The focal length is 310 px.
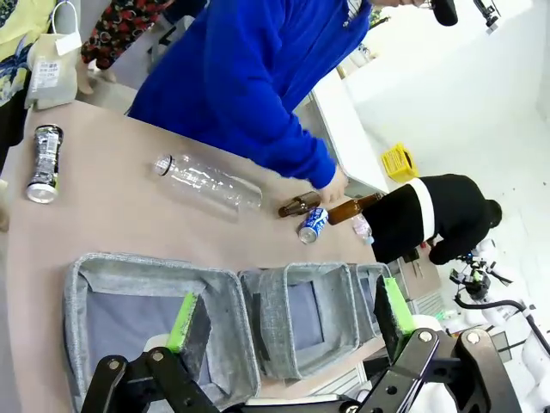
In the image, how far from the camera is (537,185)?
7.923ft

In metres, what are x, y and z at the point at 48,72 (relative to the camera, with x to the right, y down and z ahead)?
(-0.347, -0.212, 0.348)

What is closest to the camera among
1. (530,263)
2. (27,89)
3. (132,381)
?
(132,381)

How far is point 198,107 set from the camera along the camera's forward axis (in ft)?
2.106

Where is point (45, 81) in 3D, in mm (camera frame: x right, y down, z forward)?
(-357, -202, 357)

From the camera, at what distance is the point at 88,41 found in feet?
4.029

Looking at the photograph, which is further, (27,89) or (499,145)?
(499,145)

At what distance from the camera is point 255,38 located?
0.488 meters

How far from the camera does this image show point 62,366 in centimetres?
30.4

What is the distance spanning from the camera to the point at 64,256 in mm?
372

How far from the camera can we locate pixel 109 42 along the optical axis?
1233mm

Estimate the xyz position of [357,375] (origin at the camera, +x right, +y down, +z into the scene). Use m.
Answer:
(0.303, 0.611, 1.024)

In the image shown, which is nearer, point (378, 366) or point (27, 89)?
point (27, 89)

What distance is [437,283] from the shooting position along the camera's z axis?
8.372 ft

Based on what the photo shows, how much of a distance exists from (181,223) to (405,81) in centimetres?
189.3

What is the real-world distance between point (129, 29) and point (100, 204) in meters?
1.211

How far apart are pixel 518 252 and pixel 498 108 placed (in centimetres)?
147.3

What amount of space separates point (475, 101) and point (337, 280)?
7.912ft

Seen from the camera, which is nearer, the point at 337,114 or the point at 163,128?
the point at 163,128

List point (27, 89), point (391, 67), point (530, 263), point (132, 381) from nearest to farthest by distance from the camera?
point (132, 381), point (27, 89), point (391, 67), point (530, 263)

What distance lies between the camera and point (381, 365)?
2.051 metres

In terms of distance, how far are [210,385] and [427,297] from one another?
216.6cm

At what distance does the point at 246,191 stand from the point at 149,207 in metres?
0.234
